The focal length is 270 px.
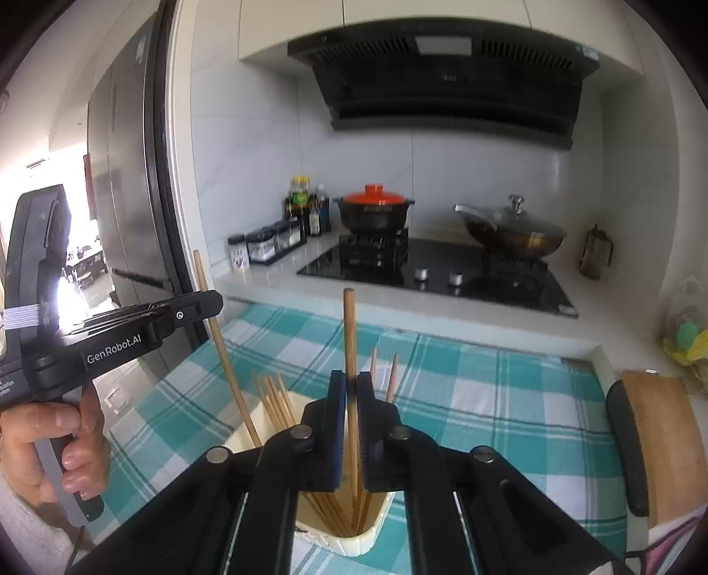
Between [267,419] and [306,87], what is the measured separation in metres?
1.225

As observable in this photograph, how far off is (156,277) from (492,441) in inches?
42.60

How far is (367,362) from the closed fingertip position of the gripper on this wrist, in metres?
0.383

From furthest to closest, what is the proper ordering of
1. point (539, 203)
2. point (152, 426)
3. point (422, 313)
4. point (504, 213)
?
point (539, 203), point (504, 213), point (422, 313), point (152, 426)

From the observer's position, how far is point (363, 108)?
2.530 ft

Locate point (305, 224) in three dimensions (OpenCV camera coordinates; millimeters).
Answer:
(-171, -327, 1044)

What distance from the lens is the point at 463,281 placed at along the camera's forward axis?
0.651 metres

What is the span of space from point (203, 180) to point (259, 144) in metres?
0.288

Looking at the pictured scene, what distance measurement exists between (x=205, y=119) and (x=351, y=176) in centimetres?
62.3

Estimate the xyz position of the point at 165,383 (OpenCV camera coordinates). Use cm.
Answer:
(-37.8, 16.0, 45.2)

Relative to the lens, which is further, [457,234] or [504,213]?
[457,234]

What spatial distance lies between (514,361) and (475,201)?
67.3 centimetres

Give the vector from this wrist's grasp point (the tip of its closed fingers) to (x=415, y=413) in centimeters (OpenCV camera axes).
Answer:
(10.3, 13.2, 26.6)

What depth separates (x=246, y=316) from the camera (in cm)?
66.6

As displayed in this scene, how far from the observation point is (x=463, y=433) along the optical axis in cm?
35.0

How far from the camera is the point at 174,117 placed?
1.519 ft

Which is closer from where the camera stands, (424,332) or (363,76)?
(424,332)

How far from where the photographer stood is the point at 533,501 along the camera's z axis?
43 mm

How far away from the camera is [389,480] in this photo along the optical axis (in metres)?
0.067

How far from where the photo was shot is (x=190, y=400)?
1.382 feet

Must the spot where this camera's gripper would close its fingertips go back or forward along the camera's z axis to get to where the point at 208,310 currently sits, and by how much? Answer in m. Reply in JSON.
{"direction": "forward", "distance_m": 0.045}

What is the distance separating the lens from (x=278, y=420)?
265 millimetres

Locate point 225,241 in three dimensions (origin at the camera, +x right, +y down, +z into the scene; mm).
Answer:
(-386, -201, 770)

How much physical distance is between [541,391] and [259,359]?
21.75 inches

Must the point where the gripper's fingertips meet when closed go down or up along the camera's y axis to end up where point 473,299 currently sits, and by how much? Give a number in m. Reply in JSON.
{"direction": "up", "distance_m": 0.051}

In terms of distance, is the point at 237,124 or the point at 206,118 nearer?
the point at 206,118

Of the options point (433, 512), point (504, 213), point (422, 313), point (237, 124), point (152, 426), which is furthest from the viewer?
point (237, 124)
